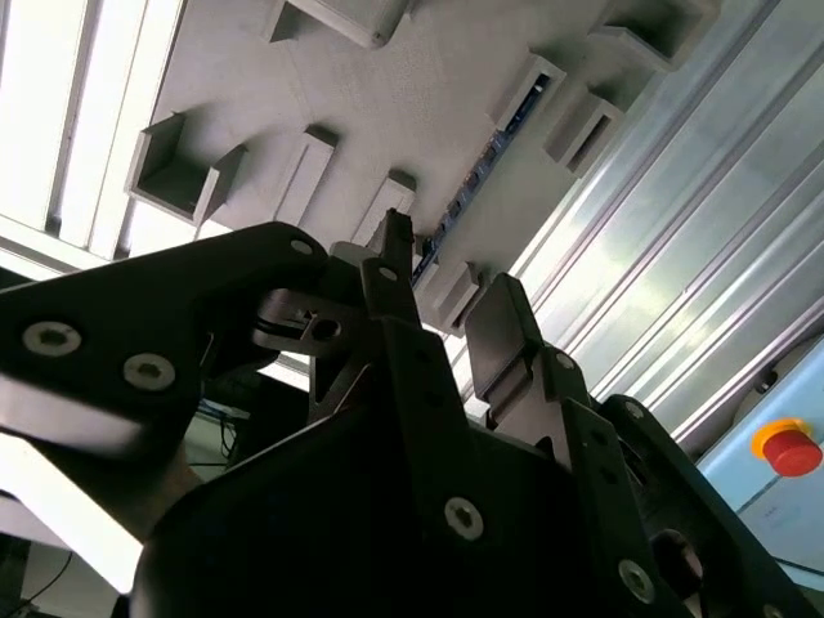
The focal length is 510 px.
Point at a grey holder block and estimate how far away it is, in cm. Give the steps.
Pixel: (659, 31)
Endpoints: (591, 36), (702, 36)
Size in pixels = 702 - 591 = 111 px
Real size ≈ 4.8 cm
Depth = focal length × real size / size in pixels = 510 × 4.8 / 111 = 22.1 cm
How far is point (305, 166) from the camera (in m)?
0.261
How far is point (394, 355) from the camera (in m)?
0.086
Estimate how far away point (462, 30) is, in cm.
23.6
